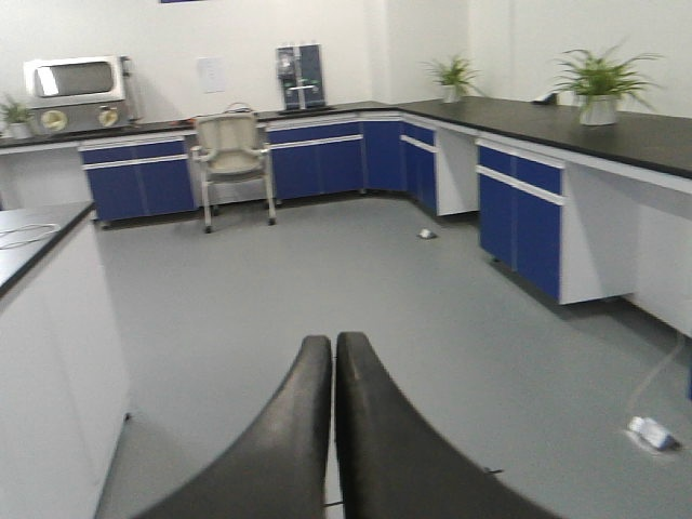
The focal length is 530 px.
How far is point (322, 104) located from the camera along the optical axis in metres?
4.256

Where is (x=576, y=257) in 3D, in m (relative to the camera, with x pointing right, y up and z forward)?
(0.952, -0.072, 2.052)

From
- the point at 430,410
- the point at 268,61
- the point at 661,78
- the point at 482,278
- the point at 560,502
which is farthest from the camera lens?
the point at 268,61

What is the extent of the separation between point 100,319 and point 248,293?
1.174 m

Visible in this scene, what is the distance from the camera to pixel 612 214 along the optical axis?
6.586ft

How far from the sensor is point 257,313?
2.476 meters

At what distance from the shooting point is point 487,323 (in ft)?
7.152

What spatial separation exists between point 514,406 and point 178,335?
1406 mm

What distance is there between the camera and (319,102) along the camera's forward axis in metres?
4.250

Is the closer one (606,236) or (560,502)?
(560,502)

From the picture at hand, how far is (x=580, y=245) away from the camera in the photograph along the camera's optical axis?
2.036 meters

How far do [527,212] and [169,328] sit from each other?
1.650 m

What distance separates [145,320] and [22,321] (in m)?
1.496

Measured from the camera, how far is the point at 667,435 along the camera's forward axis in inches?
57.43

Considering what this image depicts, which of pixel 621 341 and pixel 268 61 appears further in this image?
pixel 268 61

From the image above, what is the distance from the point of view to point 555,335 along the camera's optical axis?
204.9 centimetres

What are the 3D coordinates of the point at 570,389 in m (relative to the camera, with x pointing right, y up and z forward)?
(0.780, -0.490, 1.731)
